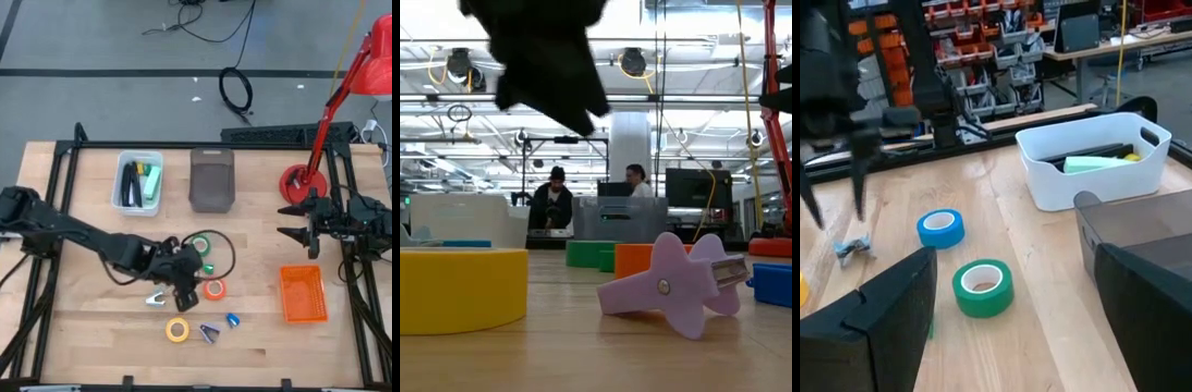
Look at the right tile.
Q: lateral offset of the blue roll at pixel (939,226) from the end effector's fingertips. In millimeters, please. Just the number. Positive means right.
-66
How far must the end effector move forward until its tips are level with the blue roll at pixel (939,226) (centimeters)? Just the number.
33
